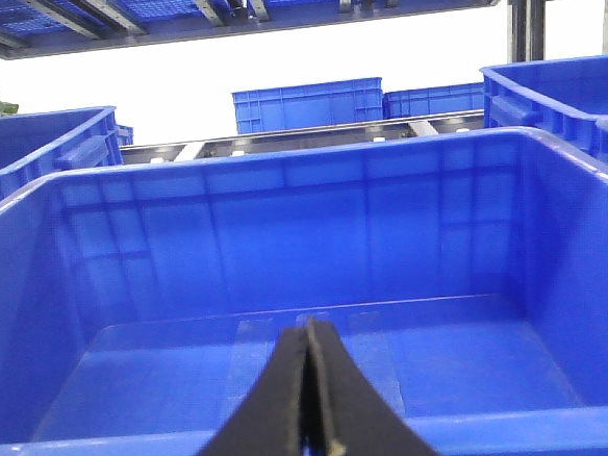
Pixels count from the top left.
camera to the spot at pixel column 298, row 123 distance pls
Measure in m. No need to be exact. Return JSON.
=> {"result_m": 1.51}
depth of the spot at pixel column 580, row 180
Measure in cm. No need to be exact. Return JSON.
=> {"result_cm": 35}
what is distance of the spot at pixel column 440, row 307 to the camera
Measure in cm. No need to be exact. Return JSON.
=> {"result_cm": 49}
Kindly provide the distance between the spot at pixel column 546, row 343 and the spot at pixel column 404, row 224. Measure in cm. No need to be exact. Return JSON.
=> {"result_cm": 15}
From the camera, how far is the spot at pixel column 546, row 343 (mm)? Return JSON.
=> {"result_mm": 422}
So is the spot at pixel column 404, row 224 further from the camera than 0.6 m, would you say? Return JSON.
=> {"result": false}
